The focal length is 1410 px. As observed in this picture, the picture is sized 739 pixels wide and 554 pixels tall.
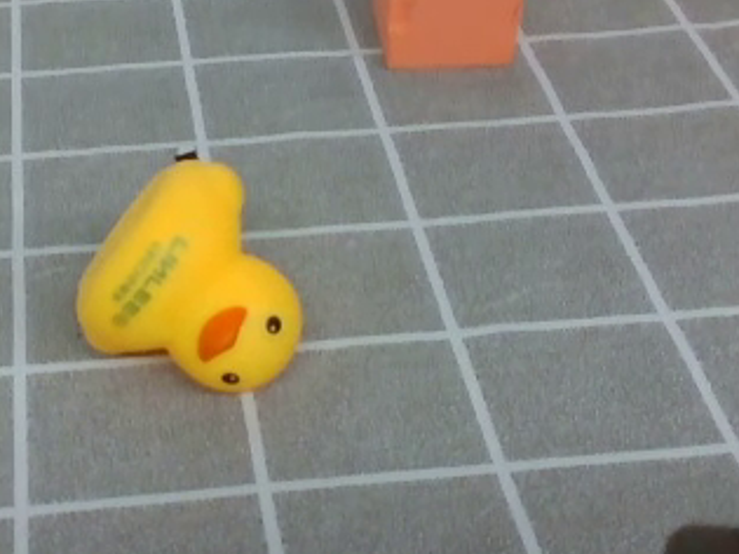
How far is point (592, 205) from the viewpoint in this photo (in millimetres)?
369

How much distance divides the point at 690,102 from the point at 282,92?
0.370 ft

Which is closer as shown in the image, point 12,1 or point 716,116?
point 716,116

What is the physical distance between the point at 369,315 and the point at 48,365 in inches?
2.96

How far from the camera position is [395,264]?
34.6 centimetres

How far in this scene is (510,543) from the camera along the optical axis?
0.28 metres

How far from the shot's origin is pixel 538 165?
0.38 metres

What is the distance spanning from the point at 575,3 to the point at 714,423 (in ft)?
0.58

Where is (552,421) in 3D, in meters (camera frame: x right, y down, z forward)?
(0.039, 0.031, 0.310)

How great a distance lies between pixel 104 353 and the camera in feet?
1.03

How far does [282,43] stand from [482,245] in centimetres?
10.5

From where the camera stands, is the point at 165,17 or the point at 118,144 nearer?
the point at 118,144

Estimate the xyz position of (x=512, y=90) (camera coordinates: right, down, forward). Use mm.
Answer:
(40, -53, 407)

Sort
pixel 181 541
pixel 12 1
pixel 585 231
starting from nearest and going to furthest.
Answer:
pixel 181 541 → pixel 585 231 → pixel 12 1

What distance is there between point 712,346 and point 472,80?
0.380 ft

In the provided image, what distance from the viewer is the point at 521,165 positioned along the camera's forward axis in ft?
1.25

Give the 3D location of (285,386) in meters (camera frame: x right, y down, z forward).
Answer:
(-0.018, 0.024, 0.312)

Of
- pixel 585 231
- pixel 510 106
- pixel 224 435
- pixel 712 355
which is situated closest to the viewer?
pixel 224 435

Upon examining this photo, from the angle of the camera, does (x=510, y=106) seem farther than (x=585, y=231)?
Yes

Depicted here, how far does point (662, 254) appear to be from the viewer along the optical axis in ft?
1.17

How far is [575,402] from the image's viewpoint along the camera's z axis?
12.40 inches

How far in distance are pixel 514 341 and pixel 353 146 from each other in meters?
0.08

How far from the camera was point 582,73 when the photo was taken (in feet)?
1.36
